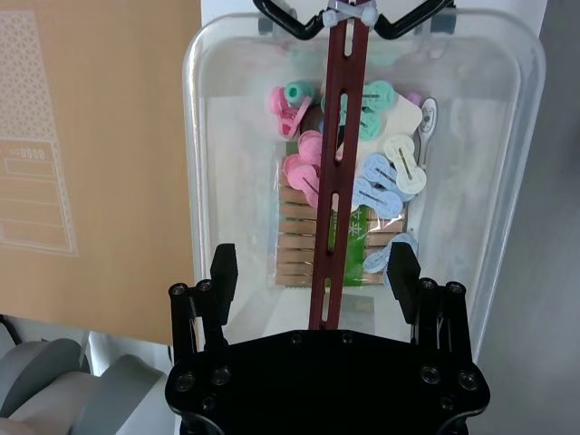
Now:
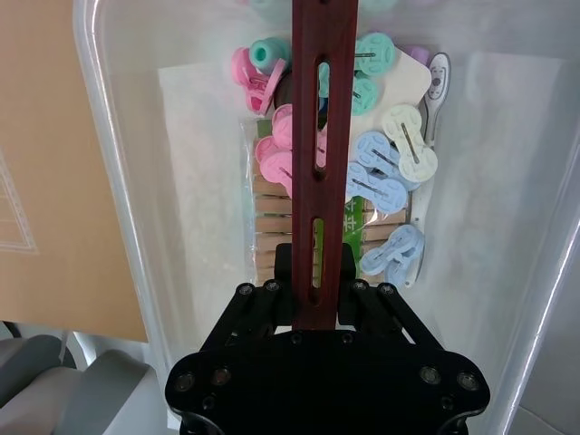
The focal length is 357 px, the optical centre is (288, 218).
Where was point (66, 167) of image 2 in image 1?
[116, 180]
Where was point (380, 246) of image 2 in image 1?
[380, 250]
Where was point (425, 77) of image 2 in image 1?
[417, 114]
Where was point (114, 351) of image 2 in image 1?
[129, 356]
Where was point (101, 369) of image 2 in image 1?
[116, 374]
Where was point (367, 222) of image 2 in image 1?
[370, 229]
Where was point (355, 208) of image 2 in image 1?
[361, 217]
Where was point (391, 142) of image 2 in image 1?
[391, 163]
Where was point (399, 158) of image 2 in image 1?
[396, 175]
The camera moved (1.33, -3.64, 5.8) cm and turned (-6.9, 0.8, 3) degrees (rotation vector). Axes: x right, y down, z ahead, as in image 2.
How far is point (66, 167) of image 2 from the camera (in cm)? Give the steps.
Same point in image 1: (116, 180)
Lens distortion: small
Corrected for the turn = (116, 180) rotated by (6.9, -0.8, -3) degrees = (104, 145)
Shift in x = 104 - 66 = 38 px
Pixels from centre = 104 - 288 = -184 px
Depth = (focal length × move right - pixels from centre × move ahead) / shift = (357 × 1.33 - (-184) × 5.8) / 38 = (474.81 - (-1067.2)) / 38 = 1542.01 / 38 = 40.6 cm
